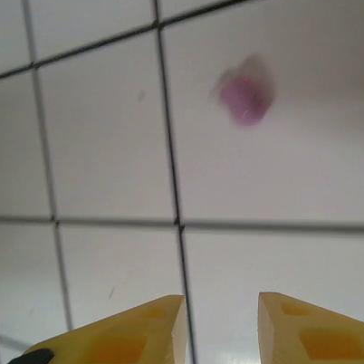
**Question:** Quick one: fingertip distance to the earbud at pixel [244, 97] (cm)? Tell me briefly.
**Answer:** 8.6 cm in a straight line.

